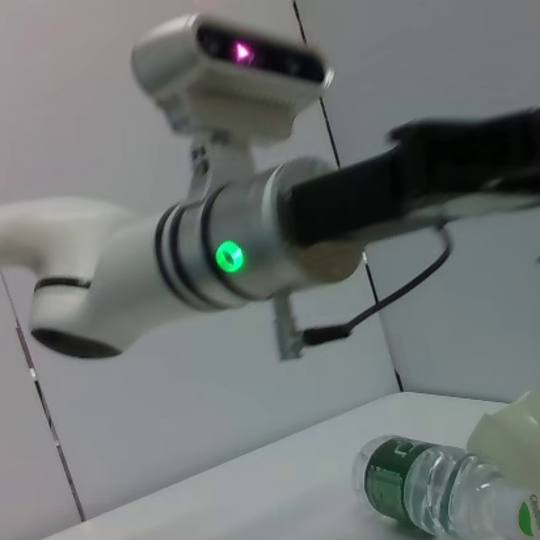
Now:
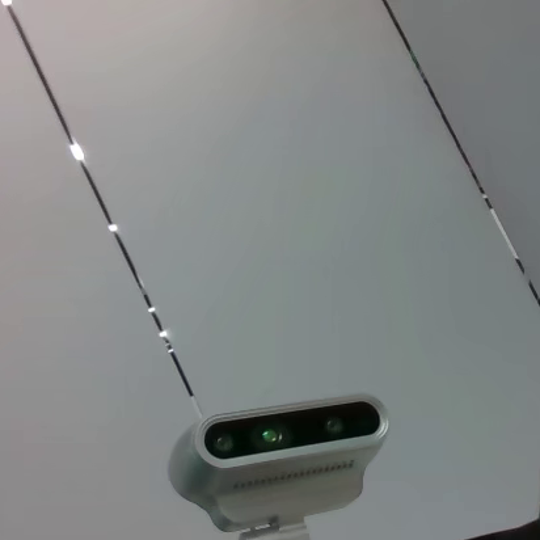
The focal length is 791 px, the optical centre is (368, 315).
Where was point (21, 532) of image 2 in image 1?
out of view
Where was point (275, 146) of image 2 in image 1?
out of view
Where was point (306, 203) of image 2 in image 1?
[125, 17]
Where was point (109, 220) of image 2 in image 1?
out of view
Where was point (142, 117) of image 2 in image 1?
out of view
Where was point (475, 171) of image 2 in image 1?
[303, 28]
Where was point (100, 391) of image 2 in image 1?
out of view
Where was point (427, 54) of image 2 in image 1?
out of view
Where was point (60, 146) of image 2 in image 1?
out of view
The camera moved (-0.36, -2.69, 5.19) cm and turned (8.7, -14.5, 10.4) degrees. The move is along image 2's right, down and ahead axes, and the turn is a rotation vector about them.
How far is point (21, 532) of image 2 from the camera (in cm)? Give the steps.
In image 1: out of view, so can't triangulate
Depth ~ 76.2 cm
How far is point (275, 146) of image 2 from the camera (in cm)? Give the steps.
In image 1: out of view, so can't triangulate
Depth ~ 90.1 cm
